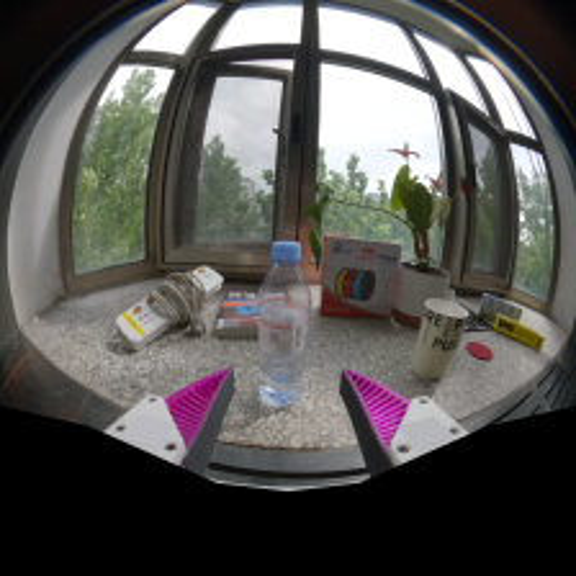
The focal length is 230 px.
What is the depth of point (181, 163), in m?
0.736
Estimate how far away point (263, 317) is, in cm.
24.9
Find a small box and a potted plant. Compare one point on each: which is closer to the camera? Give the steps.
Small box: pixel (358, 276), depth ≈ 56.3 cm
Potted plant: pixel (417, 207), depth ≈ 47.0 cm
Compare the depths: 47.0 < 56.3
Closer to the camera: potted plant
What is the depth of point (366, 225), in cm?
87.2
